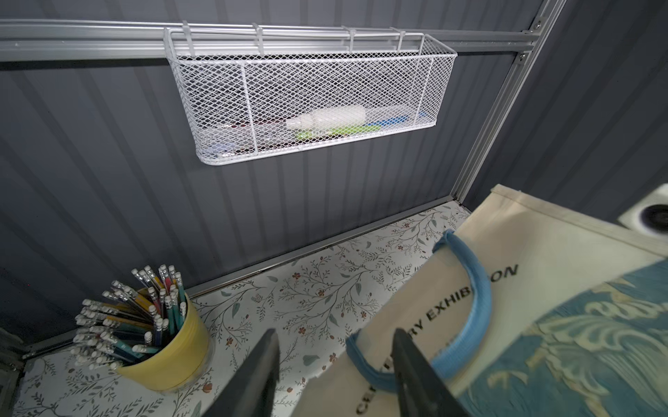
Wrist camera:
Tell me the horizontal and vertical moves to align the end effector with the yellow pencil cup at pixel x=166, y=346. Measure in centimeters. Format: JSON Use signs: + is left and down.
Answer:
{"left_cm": 22.6, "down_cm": 21.2}
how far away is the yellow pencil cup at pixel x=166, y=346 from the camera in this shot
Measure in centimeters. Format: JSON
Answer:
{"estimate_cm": 31.6}
